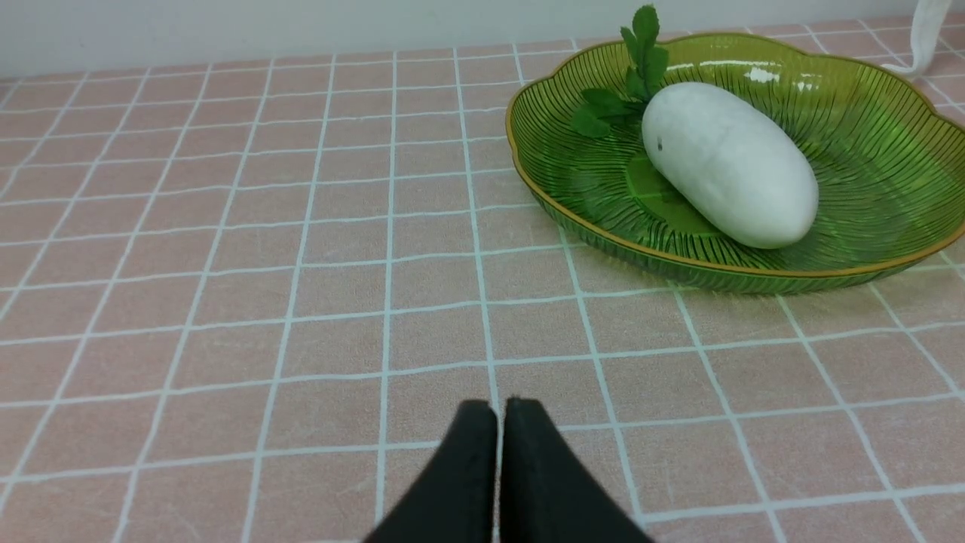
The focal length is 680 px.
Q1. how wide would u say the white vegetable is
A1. 0.059 m.

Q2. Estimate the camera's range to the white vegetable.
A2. 0.344 m.

